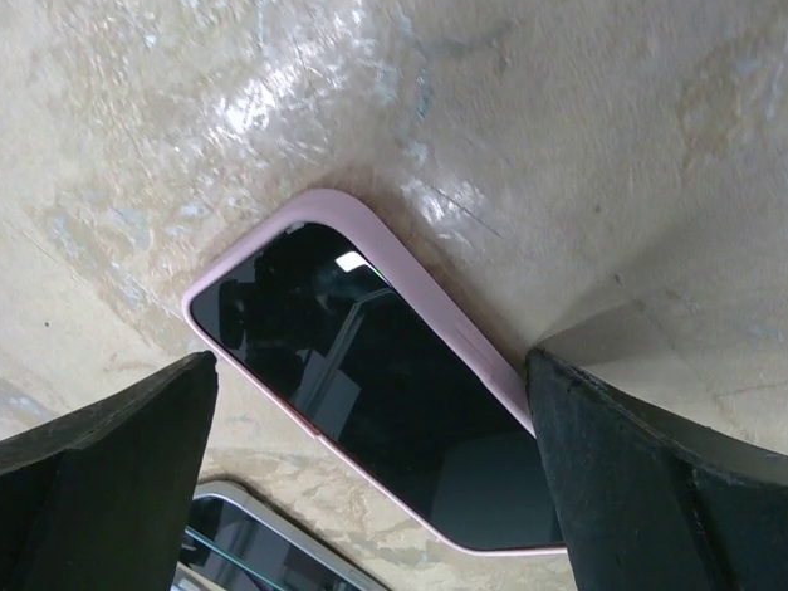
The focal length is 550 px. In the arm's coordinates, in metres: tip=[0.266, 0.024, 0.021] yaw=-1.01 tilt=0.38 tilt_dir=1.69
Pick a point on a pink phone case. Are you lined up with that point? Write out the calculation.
Pink phone case: at (326, 206)
Where the gripper would land: (376, 375)
Offset right in the picture ≈ -0.014 m
Offset up in the picture ≈ 0.050 m
Picture right, in the arm's axes = (cos(yaw), sin(yaw)) = (cos(-1.01), sin(-1.01)) = (0.532, -0.847)
Picture up, in the arm's axes = (-sin(yaw), cos(yaw)) = (0.847, 0.532)
Move = offset right × picture right + offset up × picture up = -0.014 × (0.532, -0.847) + 0.050 × (0.847, 0.532) = (0.035, 0.038) m
Goal = tip + move = (0.266, 0.024) + (0.035, 0.038) = (0.301, 0.062) m
Length of the move = √(0.035² + 0.038²) = 0.052 m
Lined up (within 0.02 m)? 0.052 ≥ 0.02, so no
